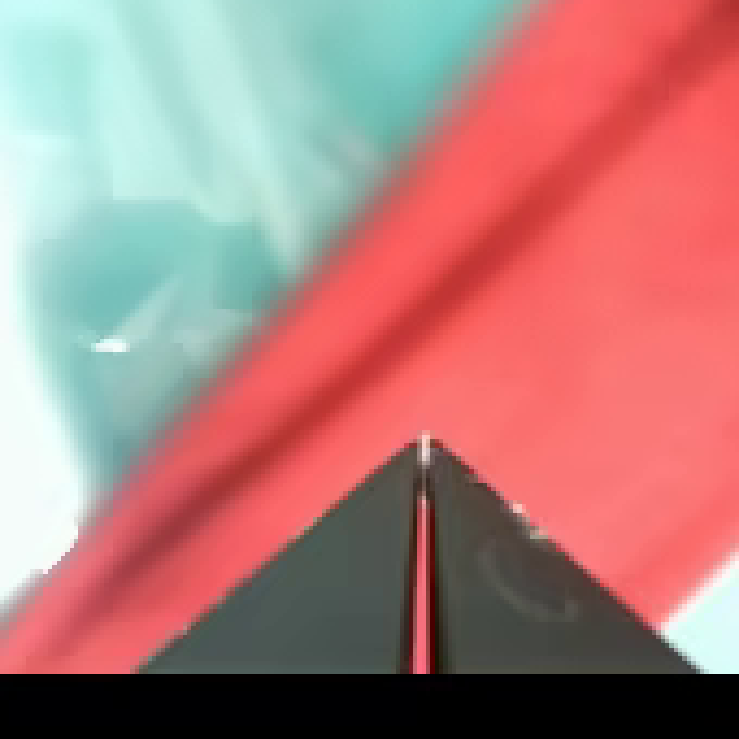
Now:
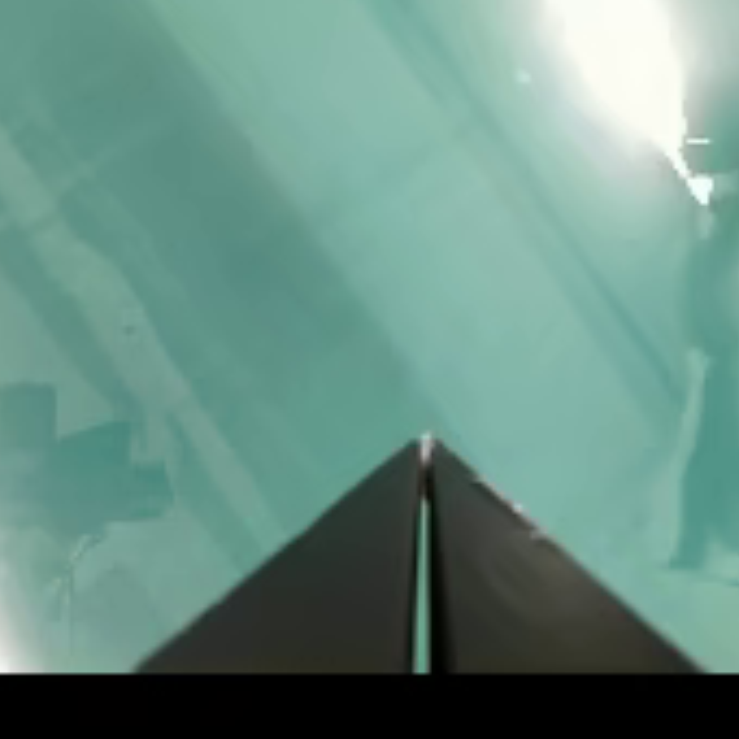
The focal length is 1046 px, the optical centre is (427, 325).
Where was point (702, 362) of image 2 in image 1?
out of view
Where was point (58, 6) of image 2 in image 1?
out of view
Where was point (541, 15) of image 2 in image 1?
out of view
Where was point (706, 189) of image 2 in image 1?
out of view
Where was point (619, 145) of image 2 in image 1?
out of view
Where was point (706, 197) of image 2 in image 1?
out of view
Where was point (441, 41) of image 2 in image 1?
out of view
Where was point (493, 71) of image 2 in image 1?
out of view
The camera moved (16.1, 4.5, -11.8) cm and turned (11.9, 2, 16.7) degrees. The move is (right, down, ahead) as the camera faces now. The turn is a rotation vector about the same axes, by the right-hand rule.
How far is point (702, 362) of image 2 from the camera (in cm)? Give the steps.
Match in image 1: out of view, so can't triangulate
Depth ≈ 56.1 cm
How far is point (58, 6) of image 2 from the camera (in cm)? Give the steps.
Match in image 1: out of view, so can't triangulate
Depth ≈ 46.0 cm
